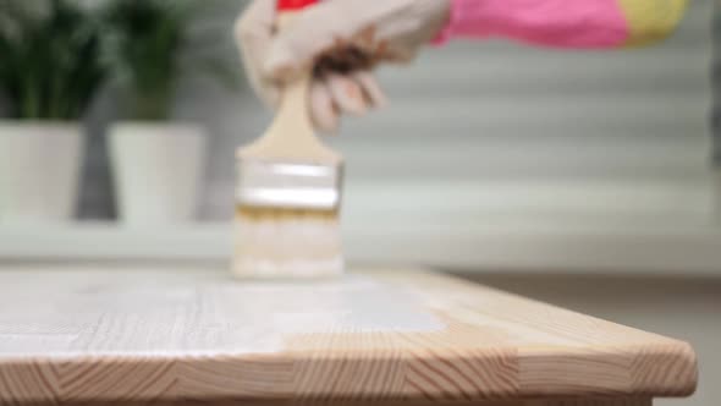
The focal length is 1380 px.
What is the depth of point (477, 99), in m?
1.477
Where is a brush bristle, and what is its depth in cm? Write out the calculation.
Pixel: (287, 243)
Edges: (235, 241), (341, 246)
Size in the image = √((341 - 235)² + (246 - 241)²) = 106 px
Physical size ≈ 8.2 cm
Distance from the camera = focal length × physical size / size in the image = 1380 × 8.2 / 106 = 106.8 cm
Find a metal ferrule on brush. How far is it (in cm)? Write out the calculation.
Pixel: (289, 185)
Edges: (238, 182), (340, 188)
Size in the image = √((340 - 238)² + (188 - 182)²) = 102 px
Physical size ≈ 7.8 cm
Distance from the camera = focal length × physical size / size in the image = 1380 × 7.8 / 102 = 105.5 cm
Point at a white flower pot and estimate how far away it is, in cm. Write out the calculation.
Pixel: (157, 171)
Edges: (155, 224), (158, 124)
Size in the image = √((158 - 155)² + (224 - 124)²) = 100 px
Physical size ≈ 10.2 cm
Distance from the camera = focal length × physical size / size in the image = 1380 × 10.2 / 100 = 140.8 cm
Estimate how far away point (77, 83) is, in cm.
143.3
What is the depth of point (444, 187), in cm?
147.2
